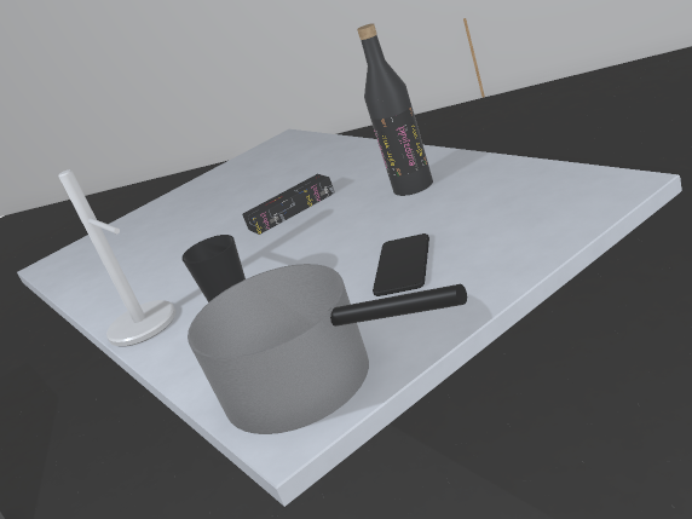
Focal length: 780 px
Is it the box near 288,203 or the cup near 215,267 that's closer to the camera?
The cup.
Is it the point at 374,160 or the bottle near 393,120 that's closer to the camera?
The bottle near 393,120.
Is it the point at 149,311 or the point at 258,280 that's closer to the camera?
The point at 258,280.
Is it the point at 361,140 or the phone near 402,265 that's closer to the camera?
The phone near 402,265.
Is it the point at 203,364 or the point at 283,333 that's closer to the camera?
The point at 203,364.
